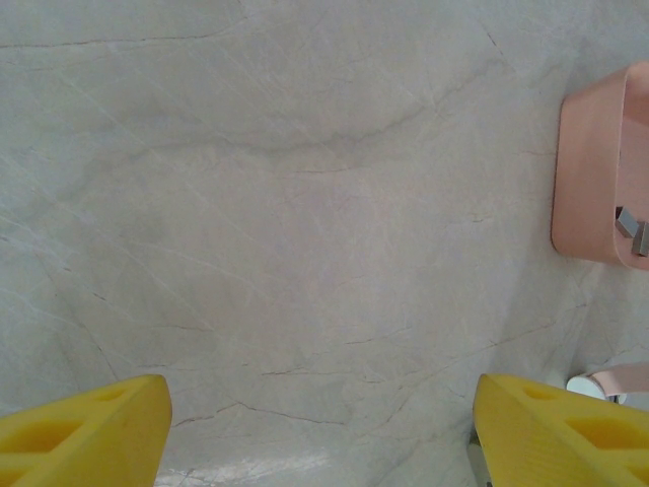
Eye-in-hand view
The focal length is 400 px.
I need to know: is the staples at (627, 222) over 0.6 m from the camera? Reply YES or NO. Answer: NO.
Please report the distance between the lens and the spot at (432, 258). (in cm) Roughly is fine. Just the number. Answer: 23
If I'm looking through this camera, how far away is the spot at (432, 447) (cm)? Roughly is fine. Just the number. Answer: 23
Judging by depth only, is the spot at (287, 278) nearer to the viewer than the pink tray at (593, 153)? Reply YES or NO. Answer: YES.
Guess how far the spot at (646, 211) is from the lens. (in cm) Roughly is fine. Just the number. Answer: 33
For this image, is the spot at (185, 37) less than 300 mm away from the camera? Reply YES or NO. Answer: YES.
